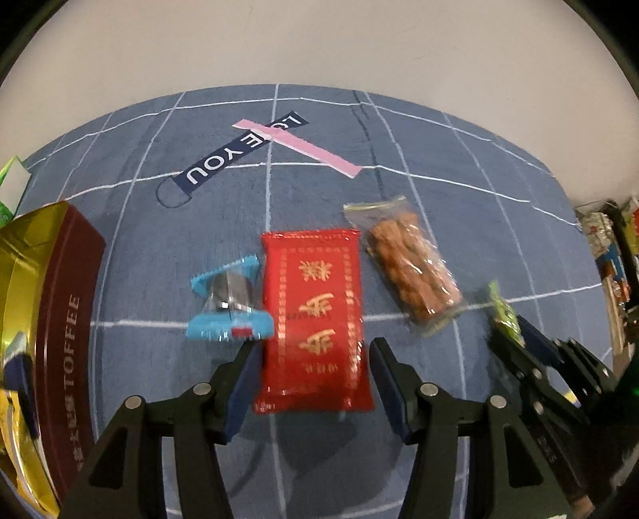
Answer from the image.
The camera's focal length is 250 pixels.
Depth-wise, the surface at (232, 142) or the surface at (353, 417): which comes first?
the surface at (353, 417)
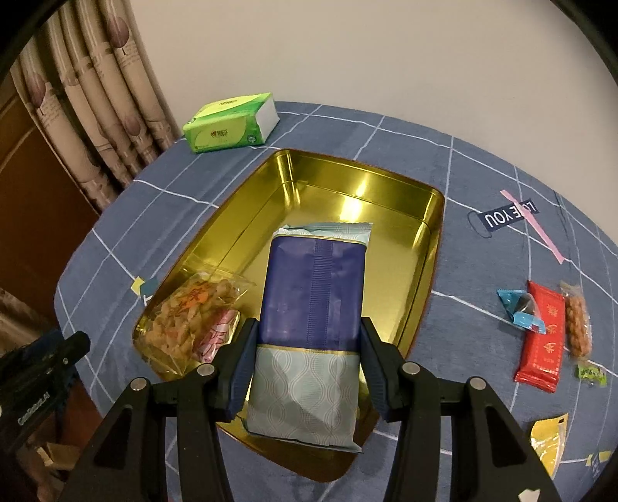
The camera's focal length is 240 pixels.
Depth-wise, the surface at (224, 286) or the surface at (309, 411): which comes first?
the surface at (309, 411)
